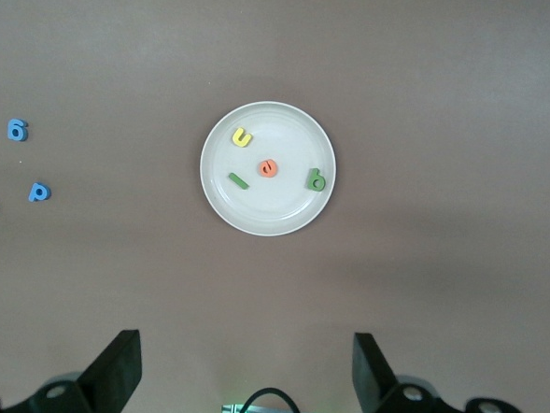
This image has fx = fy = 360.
Taking 30 cm as the threshold, is pixel (515, 295) beyond it from the camera? (yes/no) -> Yes.
Which of the beige plate at (272, 215) and pixel (30, 359) is at the front, depth-wise? -> The beige plate at (272, 215).
How far away from the viewer does pixel (238, 356) sit? -> 64.1 cm.
Give an estimate of the distance between the beige plate at (272, 215) and pixel (69, 85). -> 36.1 cm.
Range to pixel (542, 21)? -> 48.7 cm.
Say how far pixel (265, 121) is from pixel (515, 295). -> 49.2 cm.
depth from camera for pixel (540, 273) -> 57.4 cm.
Work out how far pixel (238, 356) is from pixel (542, 21). -> 68.7 cm.
